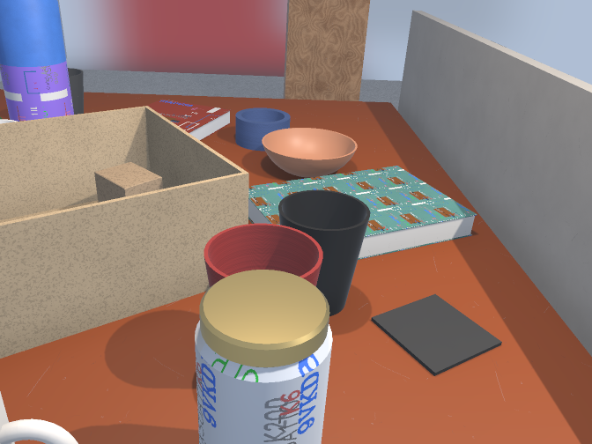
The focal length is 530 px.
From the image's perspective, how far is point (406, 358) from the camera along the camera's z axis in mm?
467

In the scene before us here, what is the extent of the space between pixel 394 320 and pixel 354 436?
0.144m

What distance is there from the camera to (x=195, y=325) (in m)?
0.490

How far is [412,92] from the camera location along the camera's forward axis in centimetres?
114.1

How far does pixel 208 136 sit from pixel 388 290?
20.77 inches

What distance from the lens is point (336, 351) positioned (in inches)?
18.48

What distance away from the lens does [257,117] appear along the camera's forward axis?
967 mm

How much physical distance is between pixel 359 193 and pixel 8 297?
43.3 cm

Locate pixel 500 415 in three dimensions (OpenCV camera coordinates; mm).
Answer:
(159, 150, 416)

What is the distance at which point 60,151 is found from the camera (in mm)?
647

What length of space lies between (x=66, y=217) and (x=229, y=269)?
0.449 ft

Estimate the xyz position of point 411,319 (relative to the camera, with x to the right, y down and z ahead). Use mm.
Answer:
(111, 93, 511)

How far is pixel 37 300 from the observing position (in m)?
0.435

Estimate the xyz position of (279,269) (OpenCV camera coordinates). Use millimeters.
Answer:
(-14, 40, 450)

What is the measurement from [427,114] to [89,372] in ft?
2.658

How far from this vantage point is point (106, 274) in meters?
0.463

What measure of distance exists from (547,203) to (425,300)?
193 millimetres

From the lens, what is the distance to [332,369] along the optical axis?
0.450m
